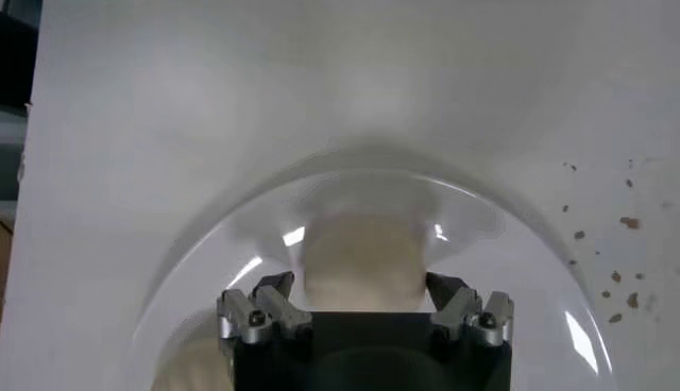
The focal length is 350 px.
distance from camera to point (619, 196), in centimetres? Around 26.1 cm.
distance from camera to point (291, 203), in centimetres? Around 23.0 cm.
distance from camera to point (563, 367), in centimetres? Around 24.3 cm.
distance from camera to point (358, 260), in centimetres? Around 24.2 cm.
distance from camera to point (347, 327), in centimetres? Around 15.4 cm.
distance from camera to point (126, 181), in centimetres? Around 25.0 cm.
